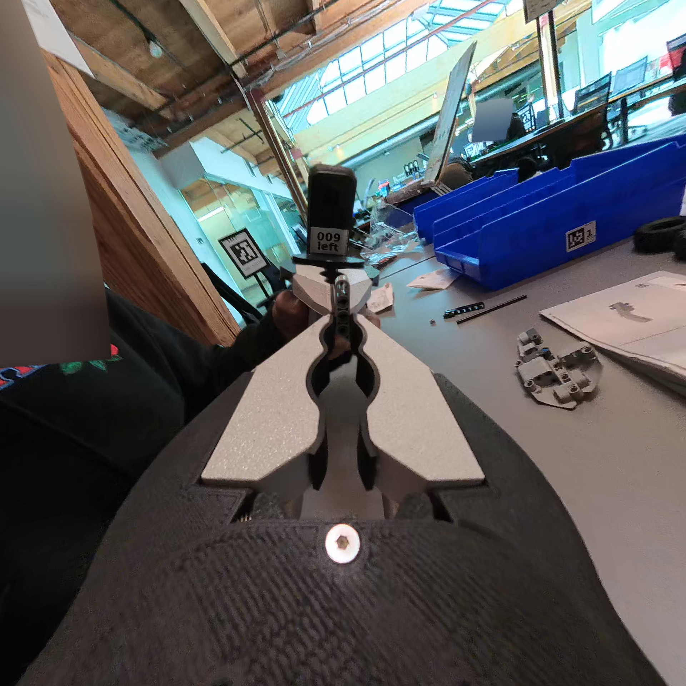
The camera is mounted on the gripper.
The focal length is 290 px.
Depth comparison of the grey subassembly located at [556, 374] and the dark grey beam located at [341, 304]: the farther is the grey subassembly.
As the crow flies, the dark grey beam located at [341, 304] to the grey subassembly located at [556, 374] is 21.0 centimeters.
The distance between the camera and the point at [367, 245] comes out to 98.1 centimeters.
The distance between the lens and the point at [484, 162] is 328.6 centimeters.
The point at [578, 295] appears at a camera distance of 34.3 centimeters.
Between the point at [577, 281] and the point at [305, 81], the greater distance from the camera belongs to the point at [305, 81].
In the comparison between the point at [61, 8] and the point at [581, 528], the closer to the camera is the point at [581, 528].
